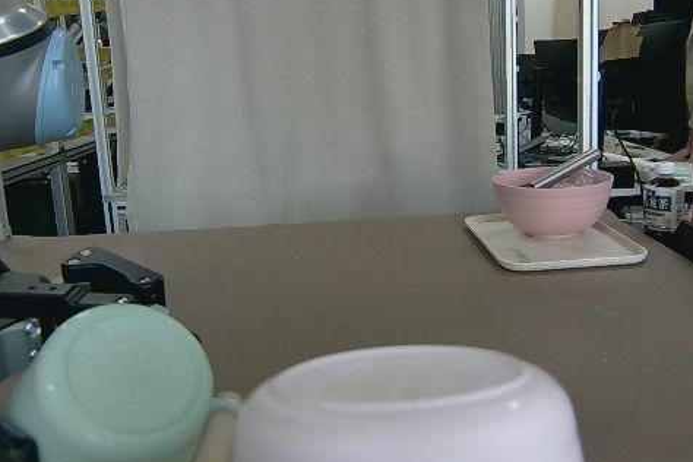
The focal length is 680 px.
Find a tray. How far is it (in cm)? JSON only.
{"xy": [601, 246], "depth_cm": 105.3}
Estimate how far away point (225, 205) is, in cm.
193.0
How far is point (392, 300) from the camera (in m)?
0.896
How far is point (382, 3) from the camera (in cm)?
185.8
